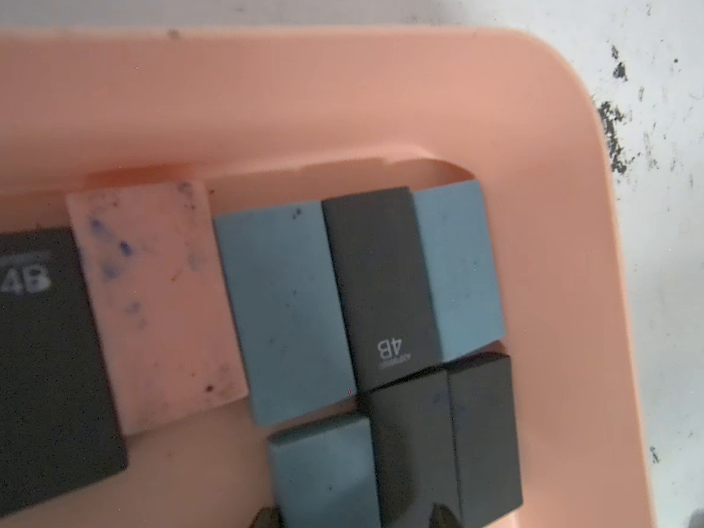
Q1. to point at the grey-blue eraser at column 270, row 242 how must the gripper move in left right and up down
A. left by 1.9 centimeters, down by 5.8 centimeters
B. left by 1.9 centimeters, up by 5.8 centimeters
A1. B

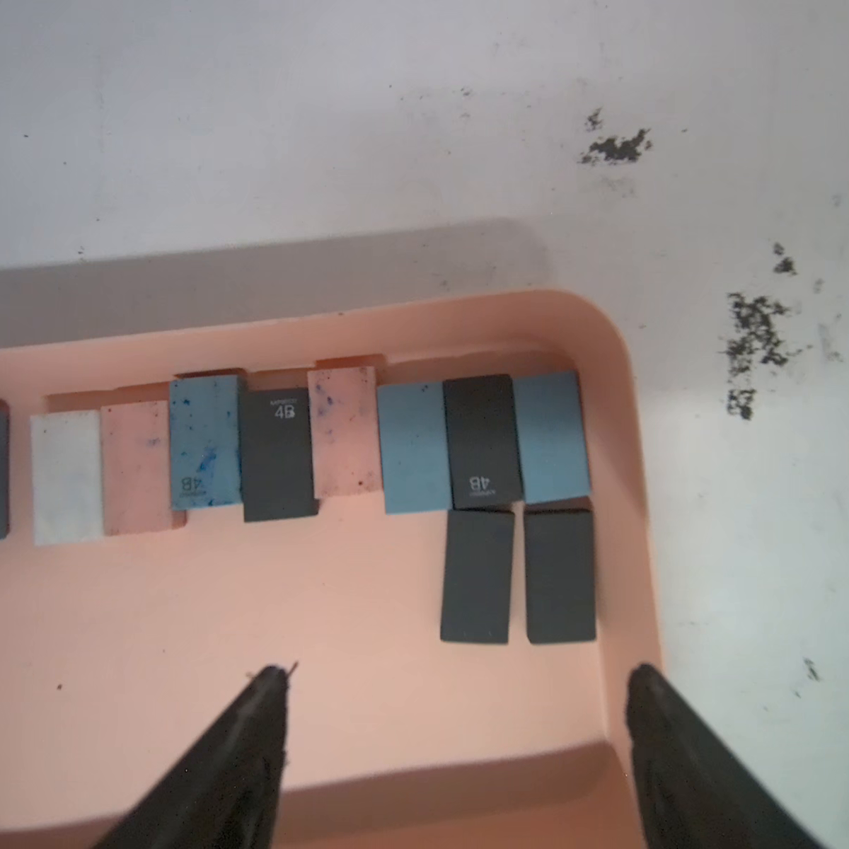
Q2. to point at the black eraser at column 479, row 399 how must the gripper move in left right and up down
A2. Right by 0.6 centimeters, up by 1.6 centimeters

